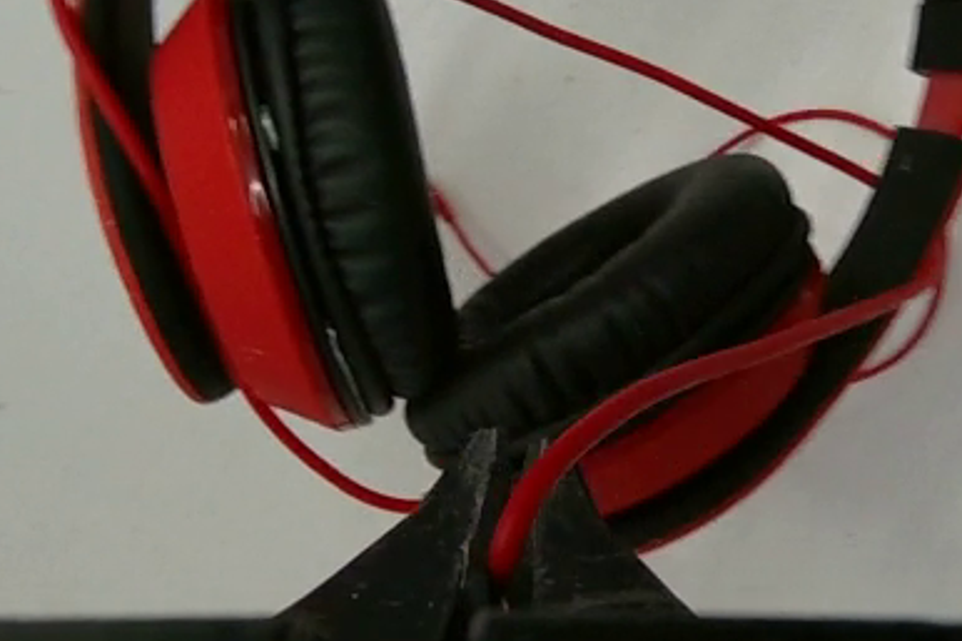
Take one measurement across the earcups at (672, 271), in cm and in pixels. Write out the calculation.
Real span: about 7.5 cm
Opposite edges: (446, 376), (801, 212)
Span in pixels = sqrt((801 - 446)^2 + (376 - 212)^2) = 391 px
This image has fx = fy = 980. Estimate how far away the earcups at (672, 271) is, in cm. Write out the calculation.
Depth = focal length * real span / span in pixels = 980 * 7.5 / 391 = 18.8 cm
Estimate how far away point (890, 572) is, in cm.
33.2
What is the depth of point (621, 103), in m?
0.386
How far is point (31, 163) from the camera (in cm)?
51.5
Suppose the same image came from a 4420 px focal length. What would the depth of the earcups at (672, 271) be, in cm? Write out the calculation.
Depth = focal length * real span / span in pixels = 4420 * 7.5 / 391 = 84.8 cm
